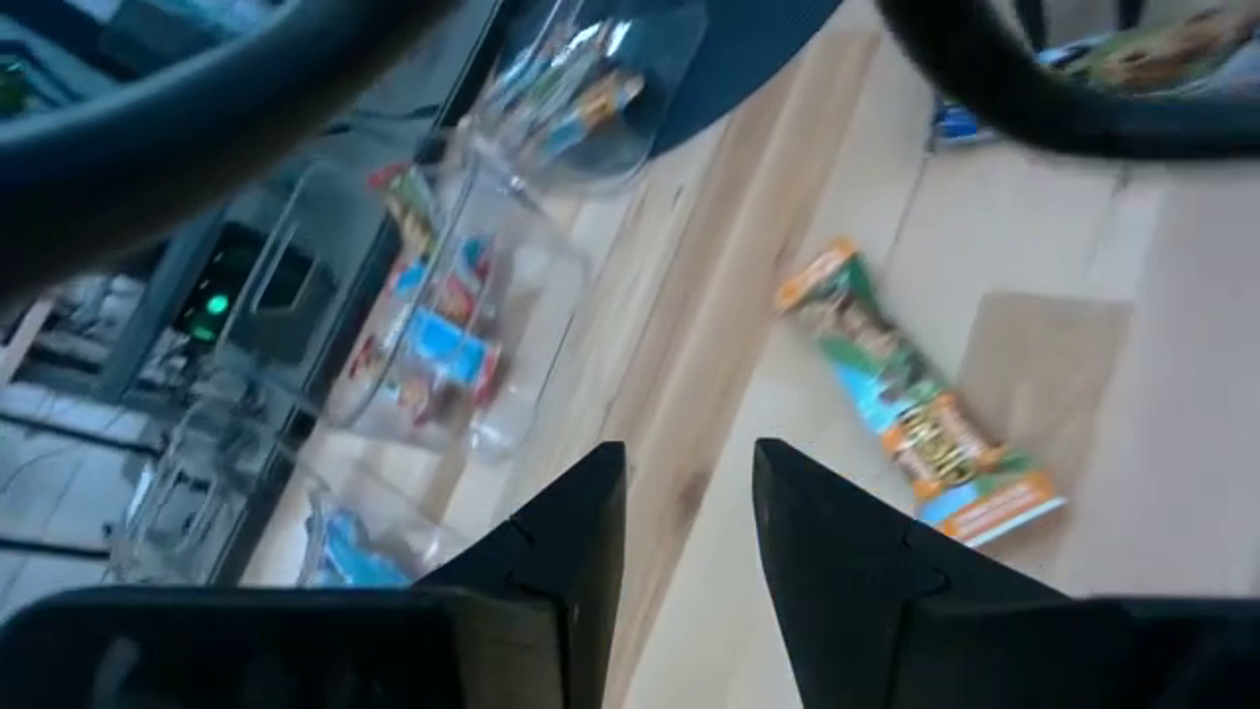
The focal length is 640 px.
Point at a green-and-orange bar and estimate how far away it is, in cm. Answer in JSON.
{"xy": [910, 402], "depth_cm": 23.4}
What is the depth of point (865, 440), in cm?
25.7
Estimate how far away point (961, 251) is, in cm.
26.2
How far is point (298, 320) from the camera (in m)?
0.536
